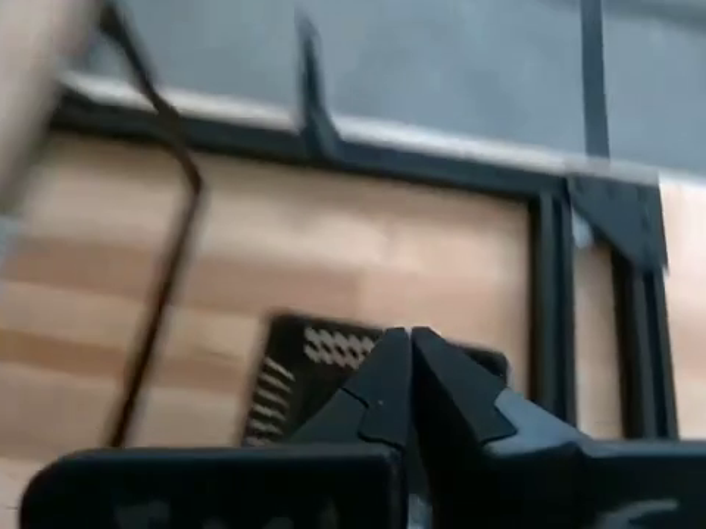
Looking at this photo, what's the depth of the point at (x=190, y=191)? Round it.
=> Estimated at 0.30 meters.
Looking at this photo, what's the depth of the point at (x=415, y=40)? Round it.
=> Estimated at 1.29 meters.
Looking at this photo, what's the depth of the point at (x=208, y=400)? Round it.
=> Estimated at 0.26 meters.
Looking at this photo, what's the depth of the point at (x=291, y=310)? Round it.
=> Estimated at 0.28 meters.
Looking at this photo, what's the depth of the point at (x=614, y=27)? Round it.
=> Estimated at 1.34 meters.
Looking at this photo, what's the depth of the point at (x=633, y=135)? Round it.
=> Estimated at 1.21 meters.
